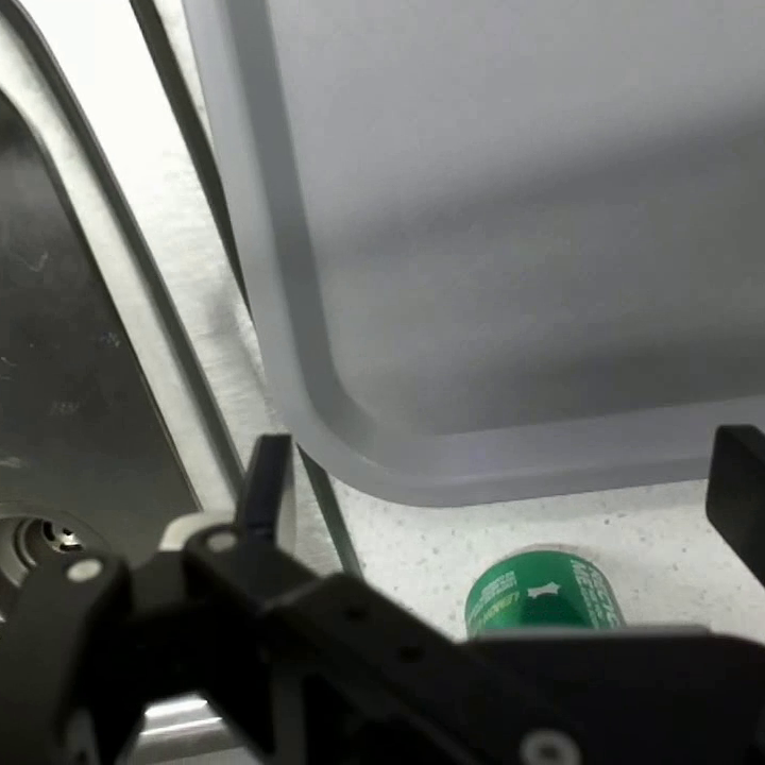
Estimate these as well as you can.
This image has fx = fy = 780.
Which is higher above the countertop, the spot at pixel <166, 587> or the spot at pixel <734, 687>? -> spot at pixel <734, 687>
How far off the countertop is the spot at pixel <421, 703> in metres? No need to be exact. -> 0.19
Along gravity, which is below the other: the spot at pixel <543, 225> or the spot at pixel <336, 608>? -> spot at pixel <543, 225>
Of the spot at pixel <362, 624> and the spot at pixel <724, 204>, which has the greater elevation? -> spot at pixel <362, 624>
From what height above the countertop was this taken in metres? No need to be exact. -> 0.24
